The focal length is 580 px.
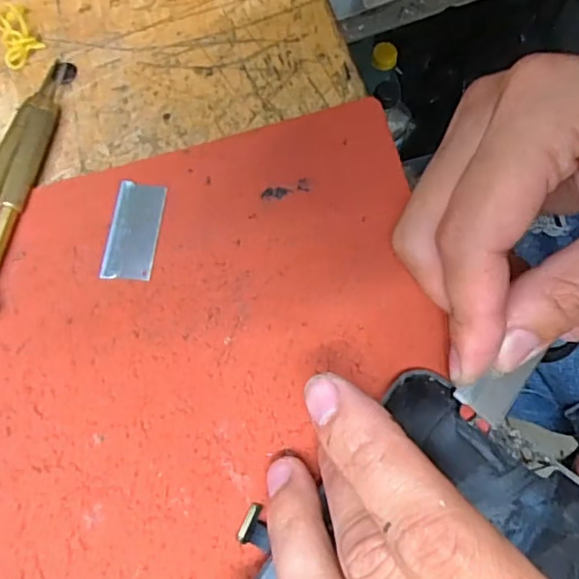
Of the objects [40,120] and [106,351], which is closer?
[106,351]

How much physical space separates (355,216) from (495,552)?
0.122 metres

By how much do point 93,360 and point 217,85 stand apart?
0.399 ft

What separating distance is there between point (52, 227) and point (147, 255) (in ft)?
0.133

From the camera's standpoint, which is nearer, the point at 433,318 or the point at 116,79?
the point at 433,318

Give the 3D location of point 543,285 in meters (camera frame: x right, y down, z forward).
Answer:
(0.075, -0.001, 0.169)

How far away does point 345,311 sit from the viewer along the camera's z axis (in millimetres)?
200

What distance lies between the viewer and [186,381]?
200 millimetres

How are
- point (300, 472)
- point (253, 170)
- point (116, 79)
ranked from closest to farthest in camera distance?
1. point (300, 472)
2. point (253, 170)
3. point (116, 79)

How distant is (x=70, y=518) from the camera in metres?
0.191

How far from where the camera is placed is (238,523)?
0.603ft

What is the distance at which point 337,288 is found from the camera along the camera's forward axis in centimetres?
20.2

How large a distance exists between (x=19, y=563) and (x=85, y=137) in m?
0.158

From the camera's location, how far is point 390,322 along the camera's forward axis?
0.197 metres

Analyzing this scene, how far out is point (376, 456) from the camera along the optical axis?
0.133 m

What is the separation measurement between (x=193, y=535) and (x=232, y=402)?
4.2 cm

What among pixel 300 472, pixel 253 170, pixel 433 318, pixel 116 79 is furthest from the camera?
pixel 116 79

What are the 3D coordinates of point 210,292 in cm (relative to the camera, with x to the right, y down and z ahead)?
(-2.8, 0.1, 20.8)

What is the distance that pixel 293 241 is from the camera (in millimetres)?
210

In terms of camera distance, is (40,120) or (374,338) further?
(40,120)

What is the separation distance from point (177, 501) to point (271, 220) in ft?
0.330

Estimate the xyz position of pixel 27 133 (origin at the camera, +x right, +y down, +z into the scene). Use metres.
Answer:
(-0.104, -0.062, 0.233)

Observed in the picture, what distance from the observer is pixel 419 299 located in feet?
0.649
